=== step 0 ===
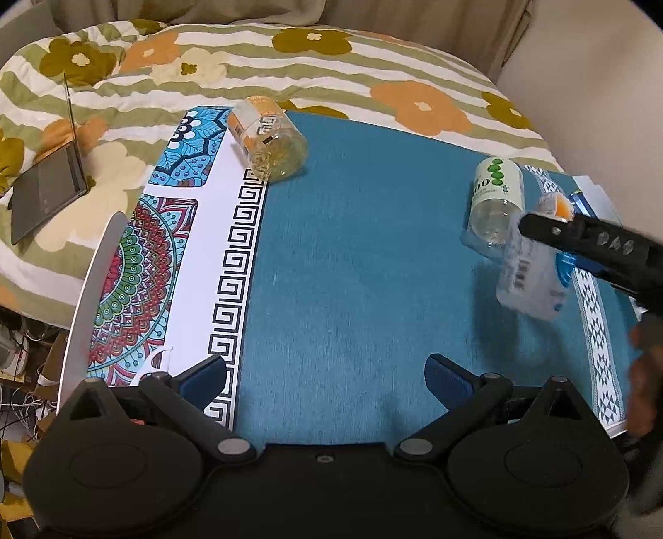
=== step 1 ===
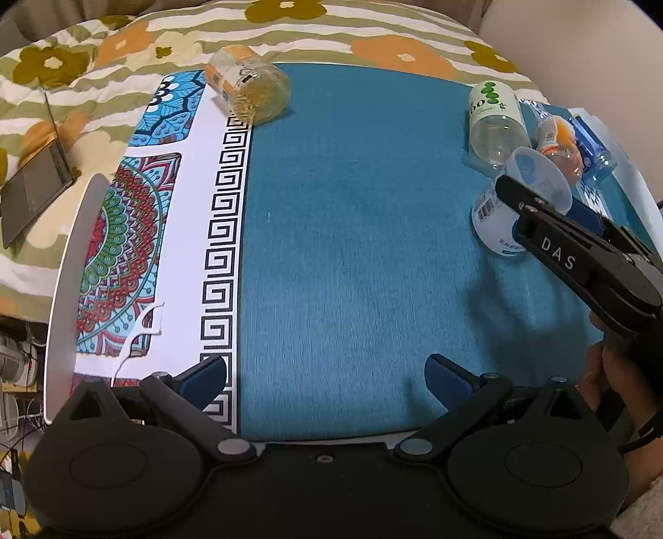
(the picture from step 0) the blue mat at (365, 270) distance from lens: 27.0cm
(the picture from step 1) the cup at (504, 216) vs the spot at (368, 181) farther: the spot at (368, 181)
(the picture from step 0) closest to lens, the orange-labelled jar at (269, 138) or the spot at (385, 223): the orange-labelled jar at (269, 138)
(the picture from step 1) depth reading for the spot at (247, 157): 24.6cm
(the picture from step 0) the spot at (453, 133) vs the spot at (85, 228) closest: the spot at (85, 228)
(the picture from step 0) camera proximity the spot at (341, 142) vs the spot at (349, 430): the spot at (349, 430)
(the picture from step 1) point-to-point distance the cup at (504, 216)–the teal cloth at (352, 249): 11.6cm
